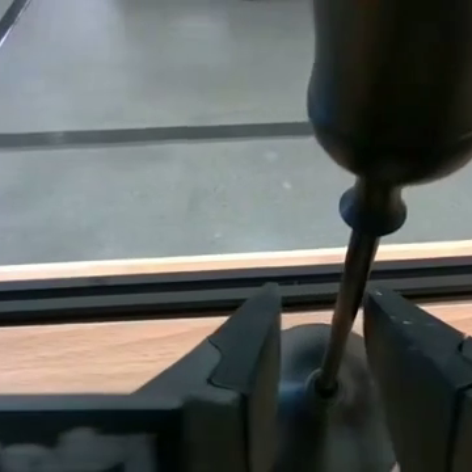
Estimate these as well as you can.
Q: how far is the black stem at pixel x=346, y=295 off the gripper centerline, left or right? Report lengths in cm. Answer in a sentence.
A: With respect to the gripper tips, the lateral displacement of the black stem at pixel x=346, y=295 is 0.3 cm right.
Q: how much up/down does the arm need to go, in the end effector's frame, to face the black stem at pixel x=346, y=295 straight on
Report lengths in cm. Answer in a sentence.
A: In the gripper frame, the vertical correction needed to align with the black stem at pixel x=346, y=295 is 0.8 cm up.
